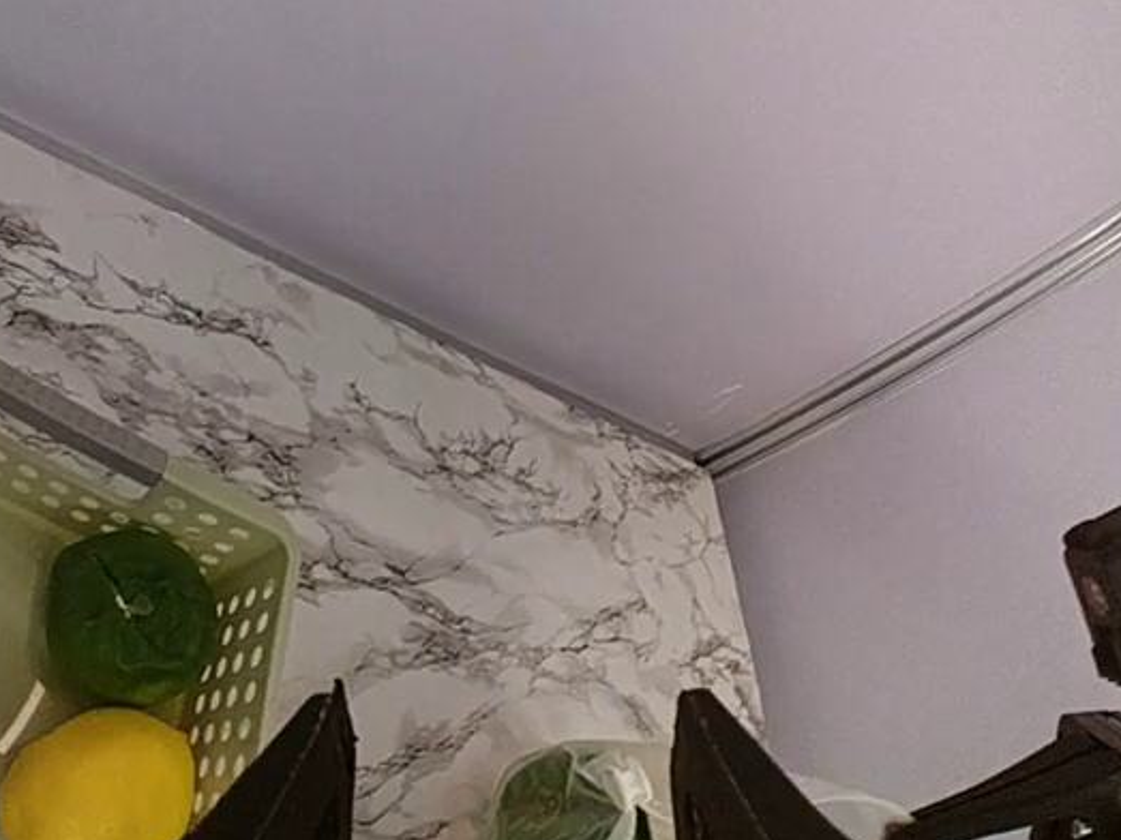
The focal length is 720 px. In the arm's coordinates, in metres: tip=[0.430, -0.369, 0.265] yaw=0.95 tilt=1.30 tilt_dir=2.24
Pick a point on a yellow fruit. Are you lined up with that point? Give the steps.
Yellow fruit: at (108, 785)
Spot straight below the gripper: (114, 781)
Gap right in the picture ≈ -0.002 m
Gap up in the picture ≈ -0.002 m
Picture right, in the arm's axes = (cos(yaw), sin(yaw)) = (cos(0.95), sin(0.95)) = (0.582, 0.813)
Picture up, in the arm's axes = (-sin(yaw), cos(yaw)) = (-0.813, 0.582)
Move = gap right * picture right + gap up * picture up = -0.002 * (0.582, 0.813) + (-0.002) * (-0.813, 0.582) = (0.000, -0.003) m
Goal = tip + move = (0.430, -0.369) + (0.000, -0.003) = (0.430, -0.372) m
Distance to move = sqrt(0.000^2 + (-0.003)^2) = 0.003 m
Lined up (within 0.02 m)? 0.003 < 0.02, so yes
